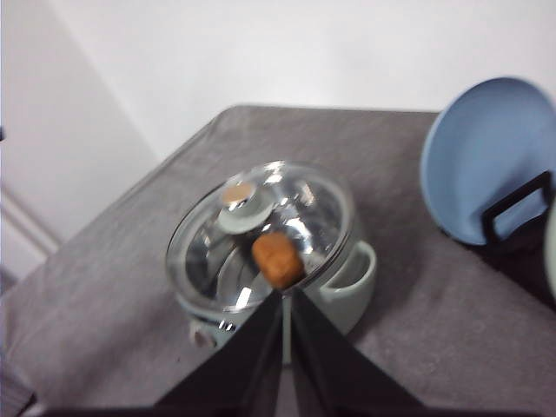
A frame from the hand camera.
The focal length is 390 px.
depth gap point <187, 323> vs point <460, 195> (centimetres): 9.7
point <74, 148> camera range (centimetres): 140.0
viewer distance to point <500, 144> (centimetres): 48.4
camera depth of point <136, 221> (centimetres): 83.4
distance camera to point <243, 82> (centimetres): 104.6
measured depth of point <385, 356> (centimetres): 44.9
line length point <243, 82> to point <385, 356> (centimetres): 81.1
